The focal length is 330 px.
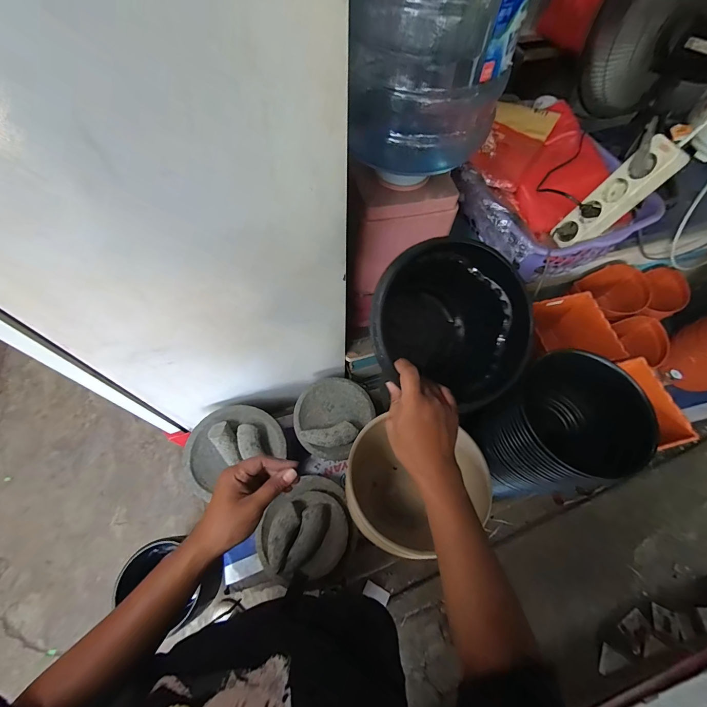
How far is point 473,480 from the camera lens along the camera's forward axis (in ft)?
1.86

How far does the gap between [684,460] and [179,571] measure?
1.90 meters

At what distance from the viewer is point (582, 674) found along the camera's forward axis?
1067mm

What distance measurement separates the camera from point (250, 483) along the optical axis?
16.21 inches

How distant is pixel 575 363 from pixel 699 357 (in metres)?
0.61

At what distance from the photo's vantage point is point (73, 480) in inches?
48.23

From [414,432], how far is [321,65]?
386mm

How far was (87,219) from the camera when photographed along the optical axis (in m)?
0.39

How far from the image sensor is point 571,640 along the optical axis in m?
1.14

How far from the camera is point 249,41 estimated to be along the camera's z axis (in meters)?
0.30

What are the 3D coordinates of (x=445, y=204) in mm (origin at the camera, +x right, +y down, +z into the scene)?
(172, -279, 630)

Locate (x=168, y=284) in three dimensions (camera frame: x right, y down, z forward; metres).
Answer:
(-0.280, -0.104, 0.506)

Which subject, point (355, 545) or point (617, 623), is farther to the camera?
point (617, 623)

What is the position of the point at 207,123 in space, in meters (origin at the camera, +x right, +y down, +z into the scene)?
(-0.149, -0.234, 0.340)

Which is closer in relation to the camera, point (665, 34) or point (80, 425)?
point (665, 34)

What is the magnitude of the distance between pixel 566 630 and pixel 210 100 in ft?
5.59

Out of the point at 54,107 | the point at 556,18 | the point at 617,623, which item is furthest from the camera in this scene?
the point at 556,18

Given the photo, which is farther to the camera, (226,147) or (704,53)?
(704,53)

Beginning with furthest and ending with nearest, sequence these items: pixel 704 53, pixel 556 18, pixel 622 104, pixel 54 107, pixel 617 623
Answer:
pixel 556 18 → pixel 617 623 → pixel 622 104 → pixel 704 53 → pixel 54 107

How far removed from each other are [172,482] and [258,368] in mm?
798

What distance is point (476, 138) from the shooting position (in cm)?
52.8

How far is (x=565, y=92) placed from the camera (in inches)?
57.74

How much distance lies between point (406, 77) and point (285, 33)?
225 millimetres
